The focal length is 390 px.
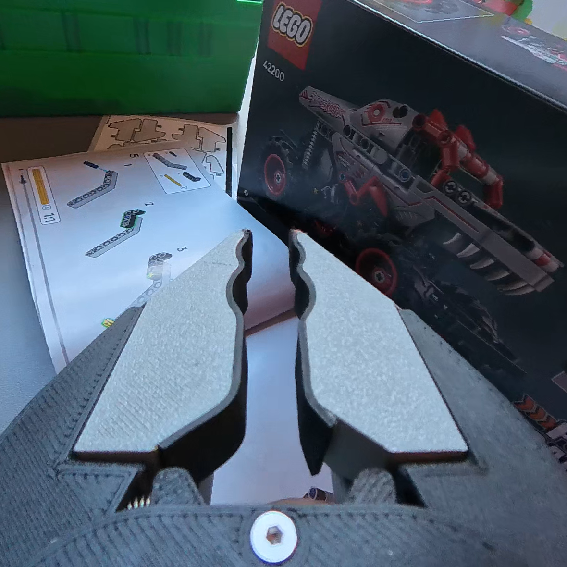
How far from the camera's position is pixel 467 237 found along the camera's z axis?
0.516ft

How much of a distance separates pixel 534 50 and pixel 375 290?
135 mm

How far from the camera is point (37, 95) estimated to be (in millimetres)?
278

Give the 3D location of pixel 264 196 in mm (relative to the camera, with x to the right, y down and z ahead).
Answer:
(-13, -57, 249)

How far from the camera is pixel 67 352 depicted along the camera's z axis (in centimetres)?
16.2

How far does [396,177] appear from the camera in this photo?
0.557 feet

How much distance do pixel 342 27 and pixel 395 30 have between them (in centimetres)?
2.6

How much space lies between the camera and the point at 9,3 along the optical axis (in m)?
0.23

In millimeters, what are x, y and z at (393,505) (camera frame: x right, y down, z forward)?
(15, 31, 56)

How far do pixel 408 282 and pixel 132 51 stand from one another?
257mm

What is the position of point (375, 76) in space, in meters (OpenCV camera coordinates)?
(0.037, -0.085, 0.158)

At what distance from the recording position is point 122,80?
291 millimetres

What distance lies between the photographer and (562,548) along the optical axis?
0.180 feet

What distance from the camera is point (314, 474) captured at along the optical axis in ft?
0.54

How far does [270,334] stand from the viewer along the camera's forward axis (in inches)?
8.18
